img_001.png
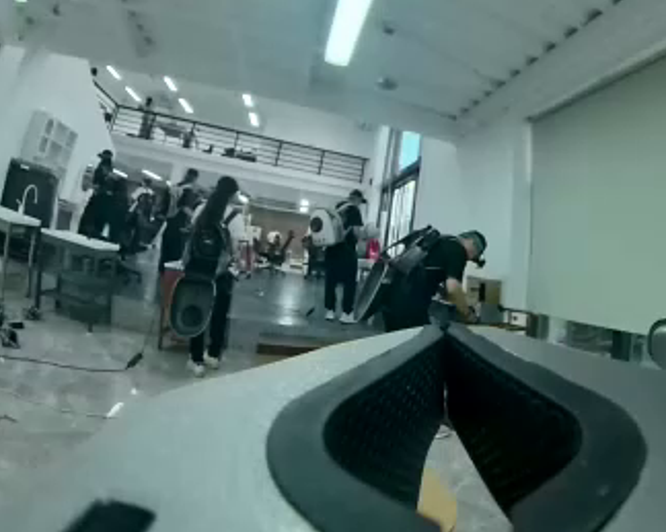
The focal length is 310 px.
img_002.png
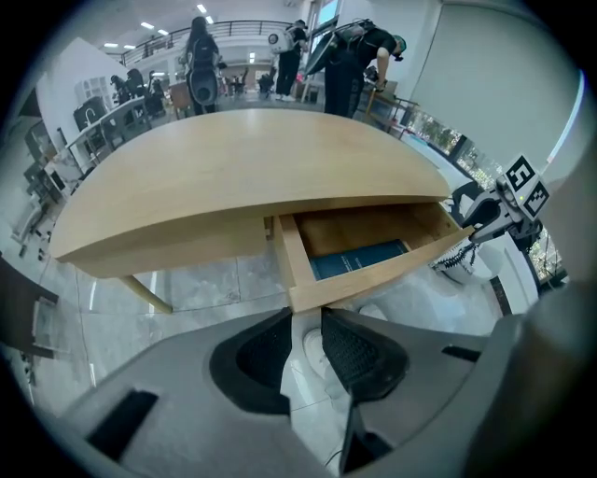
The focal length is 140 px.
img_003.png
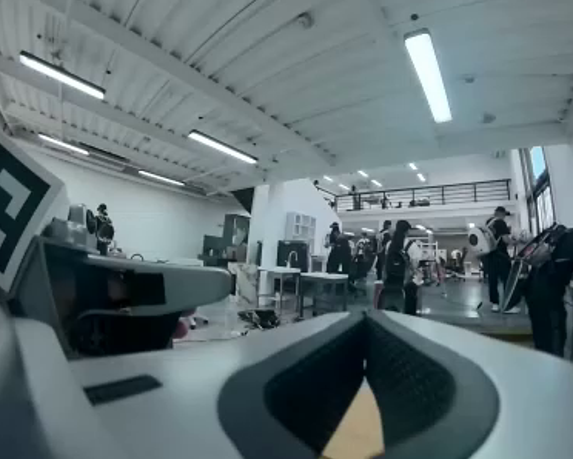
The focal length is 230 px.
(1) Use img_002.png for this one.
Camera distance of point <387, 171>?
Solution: 0.18 metres
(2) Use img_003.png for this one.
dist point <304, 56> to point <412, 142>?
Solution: 2.12 metres
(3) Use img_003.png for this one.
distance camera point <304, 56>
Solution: 1.81 metres
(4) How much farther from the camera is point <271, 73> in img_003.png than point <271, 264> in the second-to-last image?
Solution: 1.57 metres
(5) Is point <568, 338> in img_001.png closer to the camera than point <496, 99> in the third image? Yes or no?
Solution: No
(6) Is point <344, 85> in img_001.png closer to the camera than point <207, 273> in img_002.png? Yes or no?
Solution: No
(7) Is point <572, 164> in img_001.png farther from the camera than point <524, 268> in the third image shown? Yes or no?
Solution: Yes
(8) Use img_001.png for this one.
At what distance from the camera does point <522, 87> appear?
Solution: 1.99 metres
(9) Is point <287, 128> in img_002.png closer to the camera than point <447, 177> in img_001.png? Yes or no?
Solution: Yes
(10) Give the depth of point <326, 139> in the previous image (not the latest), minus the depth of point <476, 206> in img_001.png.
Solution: -2.69 metres
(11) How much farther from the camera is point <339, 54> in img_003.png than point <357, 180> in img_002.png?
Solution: 1.56 metres
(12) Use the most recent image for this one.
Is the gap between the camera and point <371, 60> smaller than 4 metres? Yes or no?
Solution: Yes
